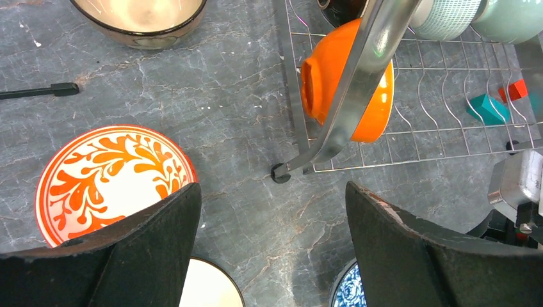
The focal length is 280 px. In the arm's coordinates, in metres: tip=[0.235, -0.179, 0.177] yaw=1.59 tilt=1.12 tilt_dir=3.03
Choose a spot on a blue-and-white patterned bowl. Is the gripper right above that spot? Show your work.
Blue-and-white patterned bowl: at (346, 288)
Spot straight below the gripper: (236, 204)
Error right in the picture ≈ 0.112 m
Error up in the picture ≈ -0.088 m
Picture right, in the arm's axes = (cos(yaw), sin(yaw)) = (cos(1.59), sin(1.59)) = (-0.019, 1.000)
Picture up, in the arm's axes = (-sin(yaw), cos(yaw)) = (-1.000, -0.019)
Move = error right × picture right + error up × picture up = 0.112 × (-0.019, 1.000) + (-0.088) × (-1.000, -0.019) = (0.086, 0.114) m
New position = tip + move = (0.235, -0.179) + (0.086, 0.114) = (0.321, -0.065) m
Length of the move = √(0.086² + 0.114²) = 0.143 m
Lined up (within 0.02 m)? 0.143 ≥ 0.02, so no
